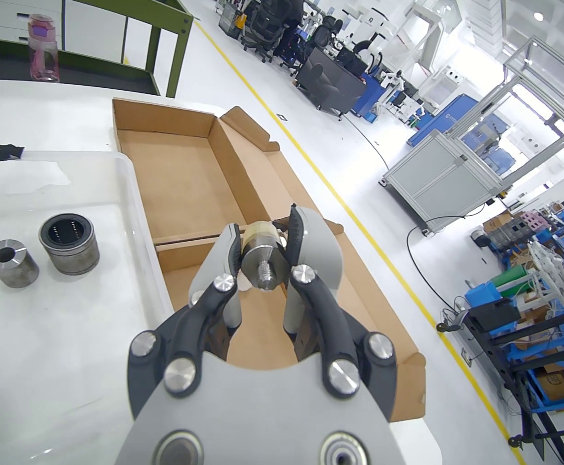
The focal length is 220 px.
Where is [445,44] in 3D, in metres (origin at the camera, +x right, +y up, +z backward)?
(4.579, 5.257, -5.586)

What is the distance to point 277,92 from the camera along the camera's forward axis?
2.999 metres

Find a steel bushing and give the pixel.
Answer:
(12, 261)

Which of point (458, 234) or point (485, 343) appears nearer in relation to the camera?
point (485, 343)

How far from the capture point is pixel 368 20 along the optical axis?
3.053 m

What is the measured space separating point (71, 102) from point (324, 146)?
103.20 inches

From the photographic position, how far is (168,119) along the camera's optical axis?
1.514 ft

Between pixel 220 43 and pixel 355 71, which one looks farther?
pixel 355 71

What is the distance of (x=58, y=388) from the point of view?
0.687ft

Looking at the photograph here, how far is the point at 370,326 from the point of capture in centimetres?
48.0

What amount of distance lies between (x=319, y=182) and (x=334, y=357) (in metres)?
2.072

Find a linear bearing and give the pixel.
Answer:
(68,244)

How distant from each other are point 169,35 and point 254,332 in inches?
135.28

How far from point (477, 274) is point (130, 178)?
401.2 cm

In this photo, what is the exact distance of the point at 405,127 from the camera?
275.69 inches

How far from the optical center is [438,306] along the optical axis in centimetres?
191.5

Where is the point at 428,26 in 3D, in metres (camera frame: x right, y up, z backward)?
(3.591, 5.019, -4.827)

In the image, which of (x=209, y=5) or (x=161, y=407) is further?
(x=209, y=5)

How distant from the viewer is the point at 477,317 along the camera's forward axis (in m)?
1.715
